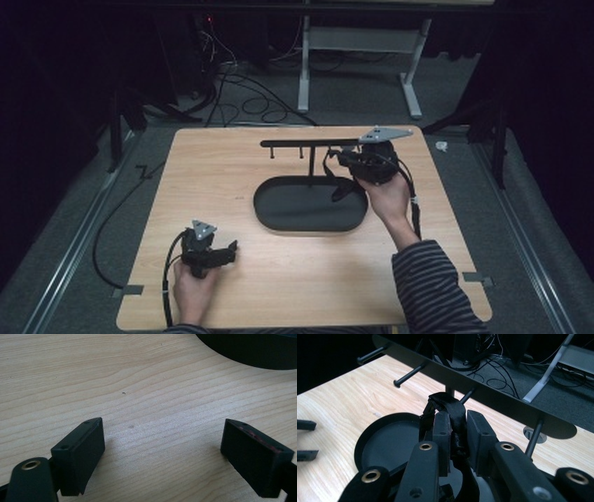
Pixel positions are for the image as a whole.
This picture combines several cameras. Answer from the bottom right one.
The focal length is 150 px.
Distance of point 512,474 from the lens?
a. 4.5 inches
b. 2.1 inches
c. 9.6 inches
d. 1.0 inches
b. 2.1 inches
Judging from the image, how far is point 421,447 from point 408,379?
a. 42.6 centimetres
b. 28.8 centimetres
a. 42.6 centimetres
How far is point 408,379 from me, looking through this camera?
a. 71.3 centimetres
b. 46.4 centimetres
b. 46.4 centimetres
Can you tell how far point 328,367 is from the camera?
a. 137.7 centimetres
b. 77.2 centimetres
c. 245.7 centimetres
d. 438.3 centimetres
b. 77.2 centimetres
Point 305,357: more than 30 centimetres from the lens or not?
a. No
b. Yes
b. Yes
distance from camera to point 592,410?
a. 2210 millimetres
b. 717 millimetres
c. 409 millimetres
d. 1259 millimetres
d. 1259 millimetres
